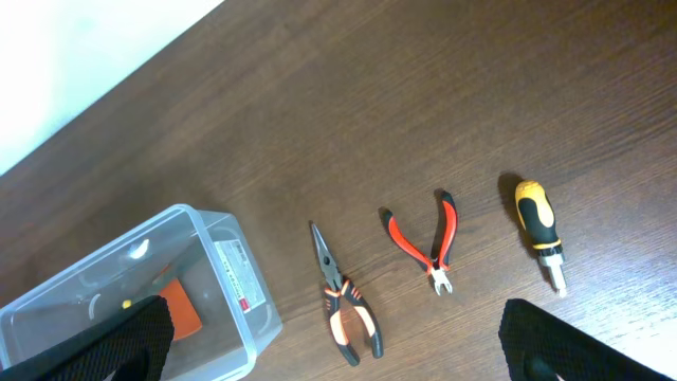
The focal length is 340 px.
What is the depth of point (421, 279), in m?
0.38
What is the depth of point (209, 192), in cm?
45.8
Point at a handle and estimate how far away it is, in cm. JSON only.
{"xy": [534, 207], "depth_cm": 33.1}
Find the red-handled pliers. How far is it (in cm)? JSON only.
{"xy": [434, 266], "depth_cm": 37.3}
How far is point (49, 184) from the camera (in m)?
0.53
